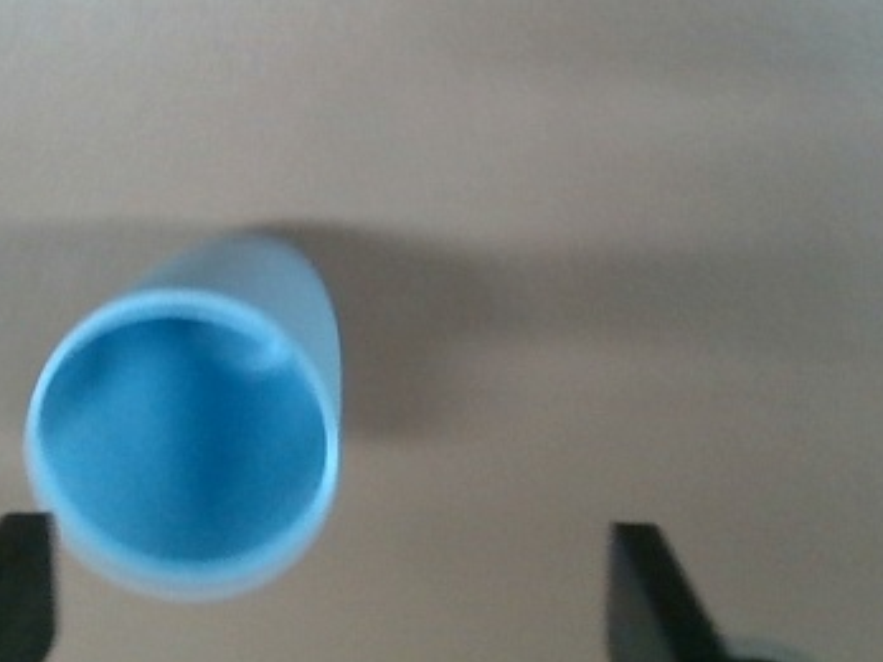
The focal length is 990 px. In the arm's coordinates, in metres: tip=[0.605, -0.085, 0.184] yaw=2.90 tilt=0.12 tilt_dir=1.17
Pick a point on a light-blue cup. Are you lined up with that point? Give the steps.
Light-blue cup: at (186, 407)
Going straight down, the gripper lands at: (373, 279)
Offset right in the picture ≈ -0.060 m
Offset up in the picture ≈ -0.032 m
Picture right, in the arm's axes = (cos(yaw), sin(yaw)) = (cos(2.90), sin(2.90)) = (-0.971, 0.239)
Picture up, in the arm's axes = (-sin(yaw), cos(yaw)) = (-0.239, -0.971)
Move = offset right · picture right + offset up · picture up = -0.060 · (-0.971, 0.239) + (-0.032) · (-0.239, -0.971) = (0.066, 0.017) m
Target = tip + move = (0.605, -0.085) + (0.066, 0.017) = (0.671, -0.068) m
Length of the move = √(0.066² + 0.017²) = 0.068 m
Lined up (within 0.02 m)? 0.068 ≥ 0.02, so no
